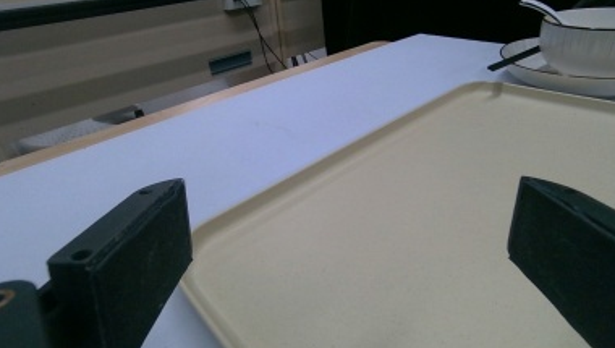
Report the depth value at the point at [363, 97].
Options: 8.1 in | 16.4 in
16.4 in

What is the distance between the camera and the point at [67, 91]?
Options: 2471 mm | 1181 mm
1181 mm

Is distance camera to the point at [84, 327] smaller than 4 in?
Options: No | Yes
Yes

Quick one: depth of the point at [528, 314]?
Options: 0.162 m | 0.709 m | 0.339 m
0.162 m

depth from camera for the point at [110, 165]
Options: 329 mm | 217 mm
329 mm

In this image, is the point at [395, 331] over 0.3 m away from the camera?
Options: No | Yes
No

